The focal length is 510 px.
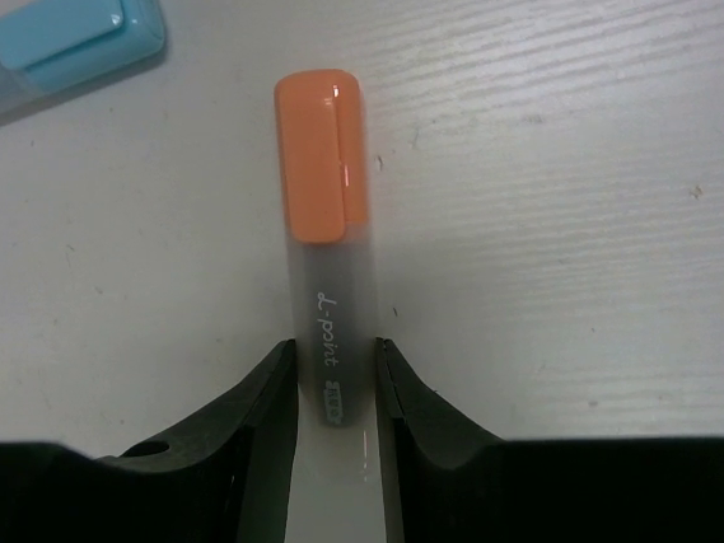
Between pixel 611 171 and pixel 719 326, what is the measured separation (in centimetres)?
5.3

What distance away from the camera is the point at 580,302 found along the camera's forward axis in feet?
0.469

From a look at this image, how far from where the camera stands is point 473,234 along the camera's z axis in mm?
145

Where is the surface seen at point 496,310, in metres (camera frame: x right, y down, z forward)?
(0.039, 0.012, 0.147)

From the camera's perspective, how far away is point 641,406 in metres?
0.145

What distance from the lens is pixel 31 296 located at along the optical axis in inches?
6.74

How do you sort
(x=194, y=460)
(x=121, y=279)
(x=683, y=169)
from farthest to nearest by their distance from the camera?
1. (x=121, y=279)
2. (x=683, y=169)
3. (x=194, y=460)

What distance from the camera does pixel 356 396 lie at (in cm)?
14.5

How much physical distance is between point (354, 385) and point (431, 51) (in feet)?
0.314

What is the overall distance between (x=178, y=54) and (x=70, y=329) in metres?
0.099

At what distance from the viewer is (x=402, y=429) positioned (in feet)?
0.265

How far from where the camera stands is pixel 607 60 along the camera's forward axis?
0.434ft

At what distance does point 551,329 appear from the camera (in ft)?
0.477

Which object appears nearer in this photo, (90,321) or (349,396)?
(349,396)

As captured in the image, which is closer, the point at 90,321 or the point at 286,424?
the point at 286,424

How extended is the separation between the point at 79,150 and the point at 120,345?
0.213ft

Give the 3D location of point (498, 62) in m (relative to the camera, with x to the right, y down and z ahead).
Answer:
(0.037, -0.056, 0.137)

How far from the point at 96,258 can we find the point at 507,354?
135 mm

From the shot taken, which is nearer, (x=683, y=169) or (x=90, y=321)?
(x=683, y=169)

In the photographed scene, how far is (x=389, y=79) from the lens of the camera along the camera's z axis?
5.57 inches

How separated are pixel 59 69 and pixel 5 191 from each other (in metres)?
0.051

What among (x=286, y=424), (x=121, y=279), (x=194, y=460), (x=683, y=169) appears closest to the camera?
(x=194, y=460)

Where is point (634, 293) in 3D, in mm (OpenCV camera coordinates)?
(76, 6, 140)
